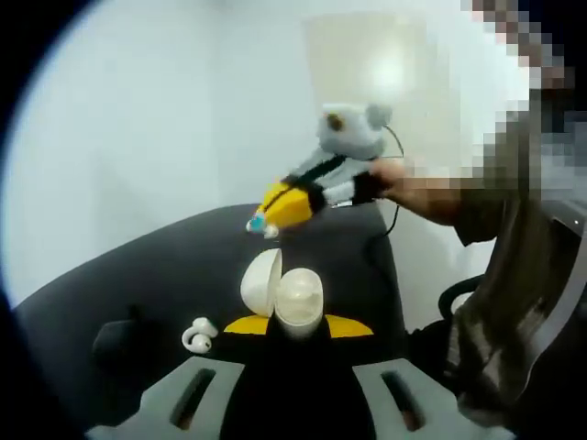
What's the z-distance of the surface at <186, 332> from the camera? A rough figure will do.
11 cm.
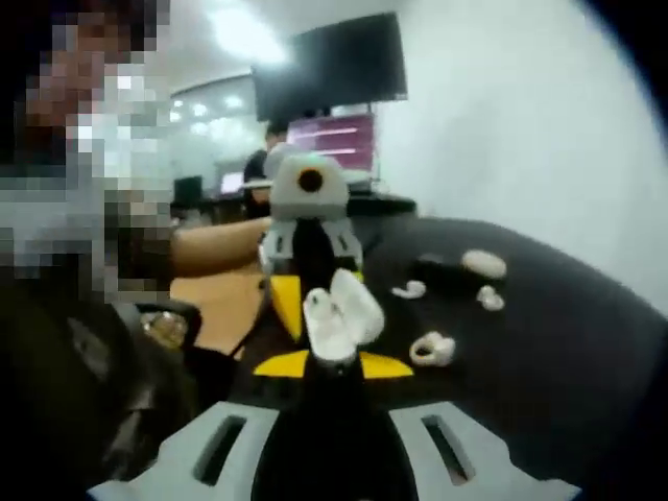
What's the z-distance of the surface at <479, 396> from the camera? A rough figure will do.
9 cm.
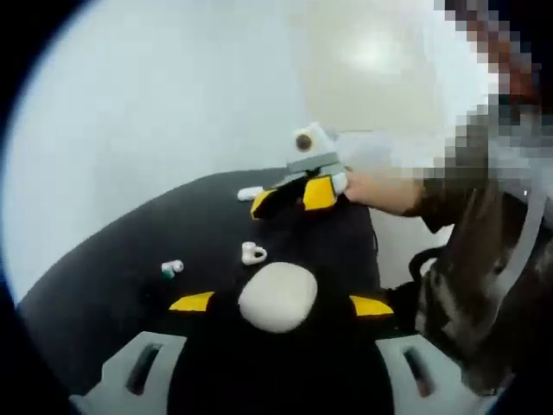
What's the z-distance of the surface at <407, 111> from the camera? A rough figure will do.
52 cm.
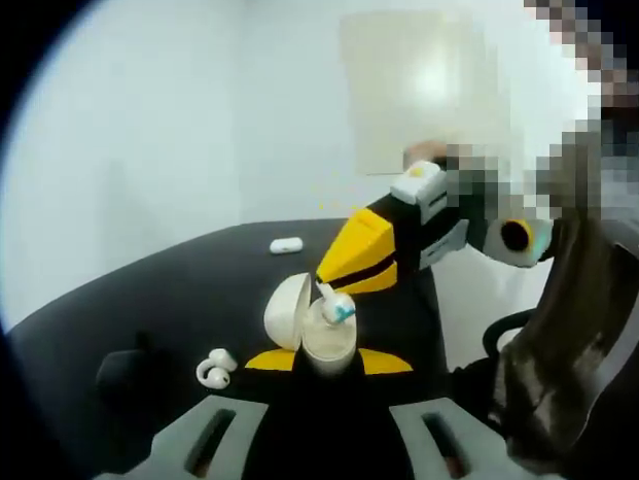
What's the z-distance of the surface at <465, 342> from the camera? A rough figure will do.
69 cm.
